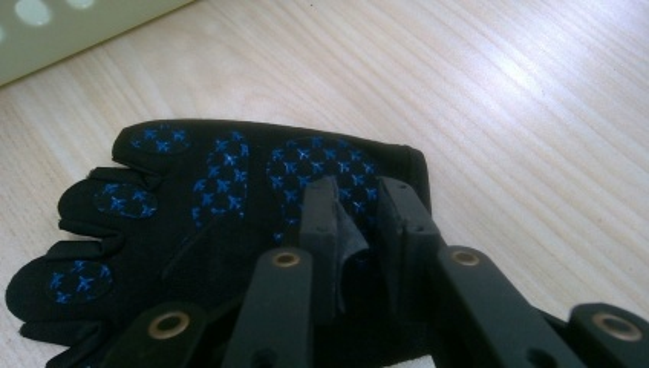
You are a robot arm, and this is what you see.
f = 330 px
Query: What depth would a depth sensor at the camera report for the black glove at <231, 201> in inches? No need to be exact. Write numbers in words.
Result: Three inches
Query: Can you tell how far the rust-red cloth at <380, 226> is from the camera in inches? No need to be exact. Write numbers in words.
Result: Not visible
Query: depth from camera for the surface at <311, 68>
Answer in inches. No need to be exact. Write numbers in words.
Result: Six inches
